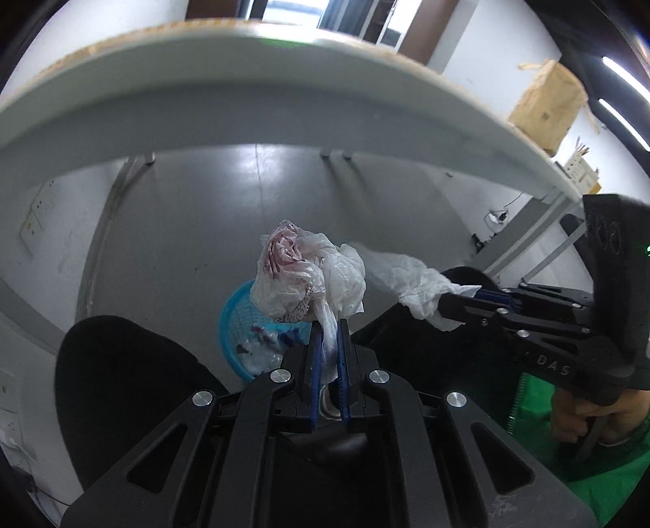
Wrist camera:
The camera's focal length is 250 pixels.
Input: At which pixel can you see a crumpled plastic bag, and how far away, in cm?
Output: 305,280, 11.4 centimetres
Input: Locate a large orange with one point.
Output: can't see any large orange
